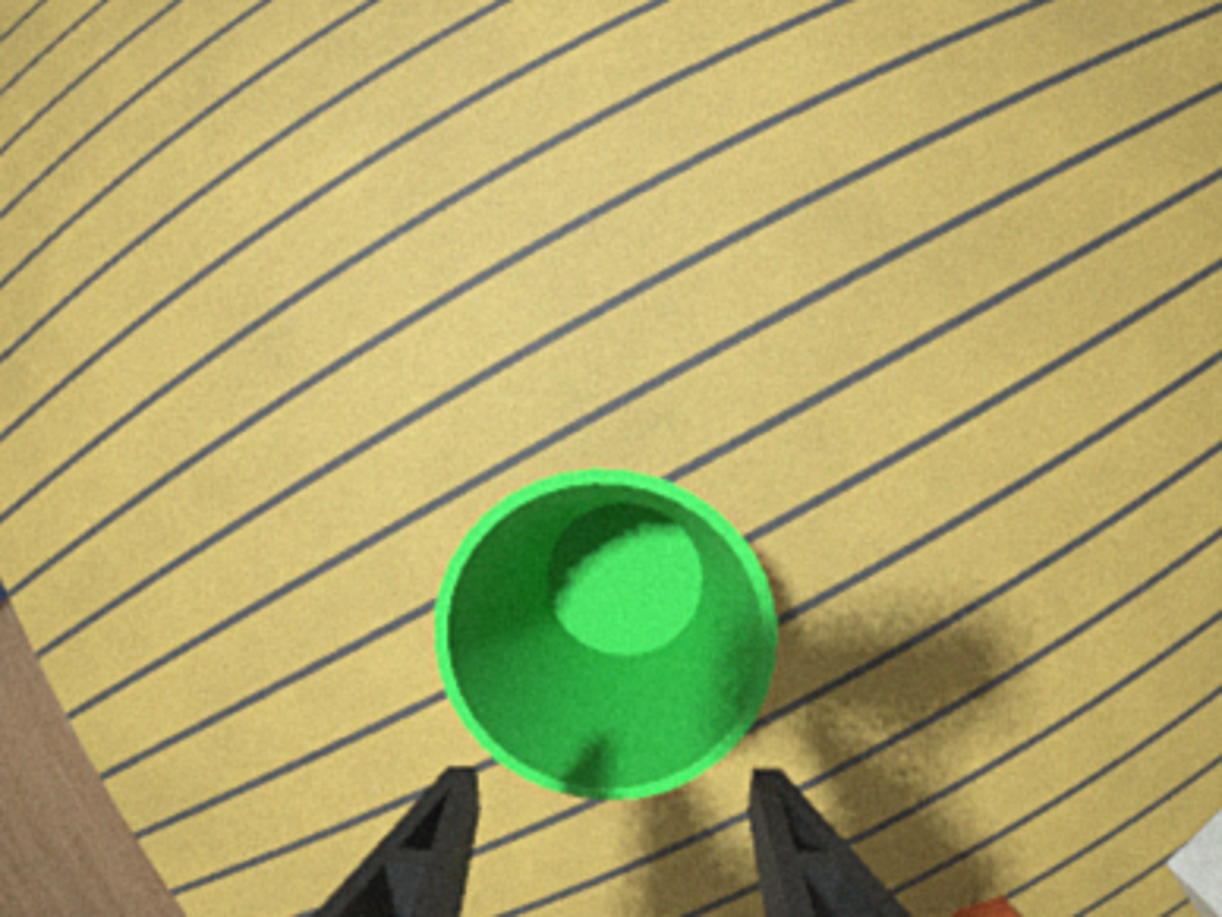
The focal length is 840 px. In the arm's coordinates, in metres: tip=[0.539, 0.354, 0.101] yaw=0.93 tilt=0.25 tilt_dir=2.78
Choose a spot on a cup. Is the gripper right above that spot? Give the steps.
Cup: pixel (606, 634)
Going straight down, the gripper lands at: (644, 616)
Gap right in the image ≈ -0.012 m
Gap up in the image ≈ -0.006 m
Image right, in the arm's axes = (cos(yaw), sin(yaw)) = (cos(0.93), sin(0.93)) = (0.598, 0.802)
Image up, in the arm's axes = (-sin(yaw), cos(yaw)) = (-0.802, 0.598)
Move = gap right × image right + gap up × image up = -0.012 × (0.598, 0.802) + (-0.006) × (-0.802, 0.598) = (-0.002, -0.013) m
New position = tip + move = (0.539, 0.354) + (-0.002, -0.013) = (0.537, 0.341) m
Distance to move = √((-0.002)² + (-0.013)²) = 0.013 m
Lined up (within 0.02 m)? 0.013 < 0.02, so yes
